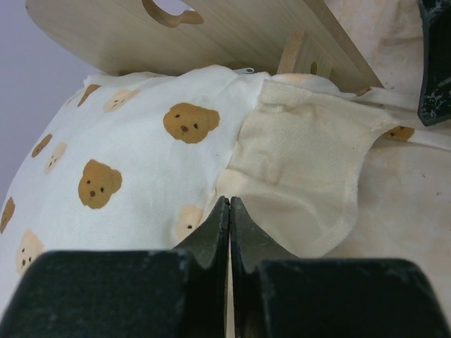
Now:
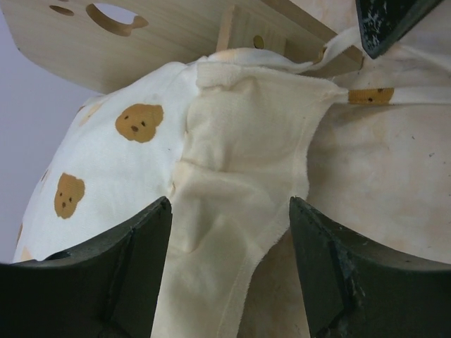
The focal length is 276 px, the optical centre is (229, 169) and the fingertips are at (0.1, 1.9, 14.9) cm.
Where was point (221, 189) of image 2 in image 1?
[274, 202]
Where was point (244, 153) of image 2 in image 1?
[297, 171]
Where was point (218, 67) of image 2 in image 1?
[289, 89]
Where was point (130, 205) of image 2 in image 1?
[169, 204]
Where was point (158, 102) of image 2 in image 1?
[213, 107]
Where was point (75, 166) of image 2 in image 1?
[108, 155]
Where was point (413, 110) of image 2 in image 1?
[427, 151]
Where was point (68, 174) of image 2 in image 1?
[100, 162]
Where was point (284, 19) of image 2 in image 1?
[340, 52]
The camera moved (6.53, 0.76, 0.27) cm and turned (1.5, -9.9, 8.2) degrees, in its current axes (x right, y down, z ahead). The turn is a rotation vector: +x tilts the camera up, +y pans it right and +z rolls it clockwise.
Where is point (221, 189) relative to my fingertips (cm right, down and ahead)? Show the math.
Match in image 1: (274, 202)
Lens distortion: small
Corrected for the turn = (274, 202) rotated by (-1.5, 9.9, -8.2) degrees = (330, 200)
Disparity in x = 330 - 221 = 109 px
Pixels from centre = 330 - 229 = 101 px
Depth = (focal length · move right - pixels from centre · move ahead) / disparity = (276 · 6.53 - 101 · 0.27) / 109 = (1802.28 - 27.27) / 109 = 1775.01 / 109 = 16.3 cm
Right of the camera = (x - centre x) · depth / focal length = (221 - 229) · 16.3 / 276 = -0.5 cm
Down from the camera = (y - centre y) · depth / focal length = (189 - 169) · 16.3 / 276 = 1.2 cm
From the fingertips = (right, down, depth) - fingertips = (-0.5, 1.2, 16.3) - (0.1, 1.9, 14.9) = (-0.6, -0.7, 1.4) cm
Between the fingers? maybe
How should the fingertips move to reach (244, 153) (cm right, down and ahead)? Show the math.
Match in image 1: (297, 171)
Lens distortion: small
Corrected for the turn = (297, 171) rotated by (-1.5, 9.9, -8.2) degrees = (350, 165)
Disparity in x = 350 - 244 = 106 px
Pixels from centre = 350 - 229 = 121 px
Depth = (focal length · move right - pixels from centre · move ahead) / disparity = (276 · 6.53 - 121 · 0.27) / 106 = (1802.28 - 32.67) / 106 = 1769.61 / 106 = 16.7 cm
Right of the camera = (x - centre x) · depth / focal length = (244 - 229) · 16.7 / 276 = 0.9 cm
Down from the camera = (y - centre y) · depth / focal length = (153 - 169) · 16.7 / 276 = -1.0 cm
From the fingertips = (right, down, depth) - fingertips = (0.9, -1.0, 16.7) - (0.1, 1.9, 14.9) = (0.8, -2.9, 1.8) cm
Between the fingers? no
